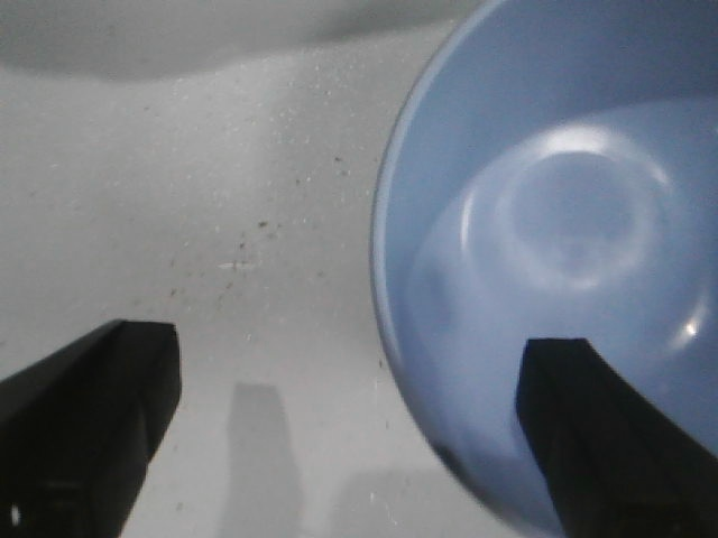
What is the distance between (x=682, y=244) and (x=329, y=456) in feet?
0.436

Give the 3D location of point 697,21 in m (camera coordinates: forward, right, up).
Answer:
(0.141, 0.086, 0.056)

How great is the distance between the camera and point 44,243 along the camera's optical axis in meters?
0.180

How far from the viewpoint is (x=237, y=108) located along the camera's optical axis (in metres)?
0.181

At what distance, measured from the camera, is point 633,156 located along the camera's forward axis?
17.9 cm

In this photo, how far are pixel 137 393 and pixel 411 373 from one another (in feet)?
0.195

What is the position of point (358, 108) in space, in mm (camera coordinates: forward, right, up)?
(182, -1, 45)

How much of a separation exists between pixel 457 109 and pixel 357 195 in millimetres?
50

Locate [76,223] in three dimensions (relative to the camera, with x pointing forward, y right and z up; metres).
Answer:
(0.180, -0.092, 0.007)

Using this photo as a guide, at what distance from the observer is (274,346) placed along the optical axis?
18.2cm

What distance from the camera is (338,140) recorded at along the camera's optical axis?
182mm

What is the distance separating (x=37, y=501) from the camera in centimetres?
6.6

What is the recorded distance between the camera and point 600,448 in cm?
7.8

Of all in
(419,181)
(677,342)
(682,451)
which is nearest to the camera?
(682,451)

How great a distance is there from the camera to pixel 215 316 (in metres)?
0.181

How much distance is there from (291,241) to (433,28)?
3.34 inches

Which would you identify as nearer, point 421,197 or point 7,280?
point 421,197

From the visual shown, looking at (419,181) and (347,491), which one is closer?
(419,181)

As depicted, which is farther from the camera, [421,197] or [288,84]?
[288,84]

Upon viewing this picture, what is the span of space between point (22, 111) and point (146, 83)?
0.041 m

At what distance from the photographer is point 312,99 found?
18.2 cm

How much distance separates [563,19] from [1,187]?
17.6 centimetres

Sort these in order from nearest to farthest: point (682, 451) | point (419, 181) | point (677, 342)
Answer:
1. point (682, 451)
2. point (419, 181)
3. point (677, 342)
